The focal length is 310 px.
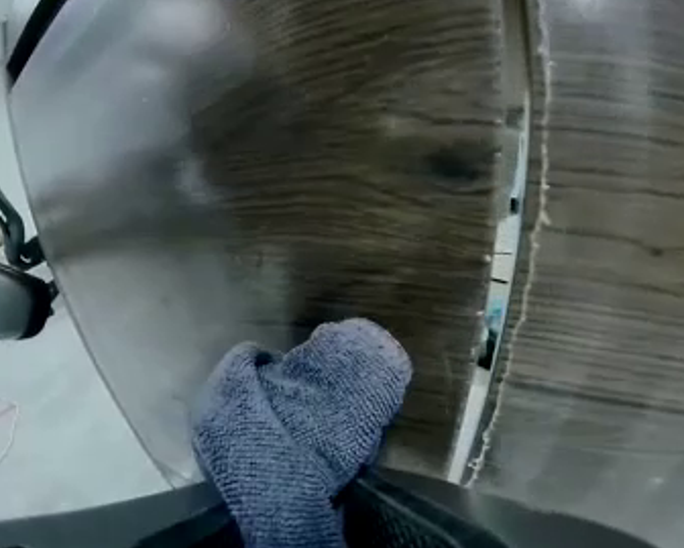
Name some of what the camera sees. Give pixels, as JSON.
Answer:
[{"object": "glossy wood-grain cabinet door", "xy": [302, 80]}]

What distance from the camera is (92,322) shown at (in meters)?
0.227

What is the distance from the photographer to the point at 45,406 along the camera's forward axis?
68.0cm

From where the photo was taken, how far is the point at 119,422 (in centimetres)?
64.8

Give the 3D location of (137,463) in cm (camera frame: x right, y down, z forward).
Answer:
(-47.9, 43.2, 54.9)

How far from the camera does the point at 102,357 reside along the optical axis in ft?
0.813

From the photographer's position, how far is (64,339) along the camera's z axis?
107.0cm

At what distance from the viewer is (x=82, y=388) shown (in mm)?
768

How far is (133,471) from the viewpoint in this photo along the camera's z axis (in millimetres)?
528

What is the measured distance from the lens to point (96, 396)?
0.737m

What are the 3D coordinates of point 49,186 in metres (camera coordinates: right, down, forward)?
(-0.222, -0.075, 0.180)
